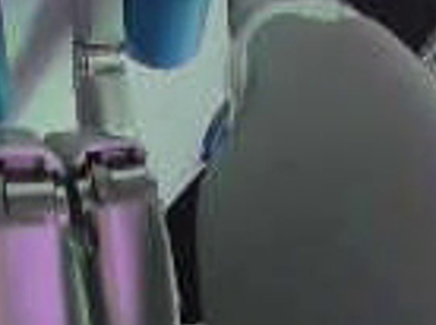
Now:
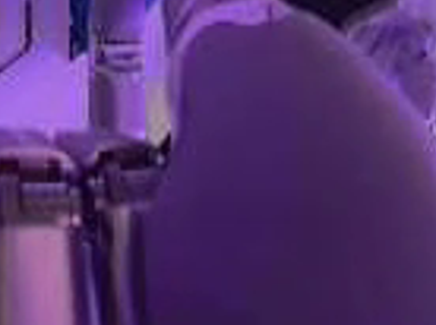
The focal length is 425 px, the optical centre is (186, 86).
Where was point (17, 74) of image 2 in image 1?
out of view
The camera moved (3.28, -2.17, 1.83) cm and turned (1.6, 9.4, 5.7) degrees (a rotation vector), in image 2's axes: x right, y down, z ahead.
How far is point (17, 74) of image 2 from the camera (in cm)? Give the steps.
Match in image 1: out of view, so can't triangulate
Depth ≈ 17.0 cm
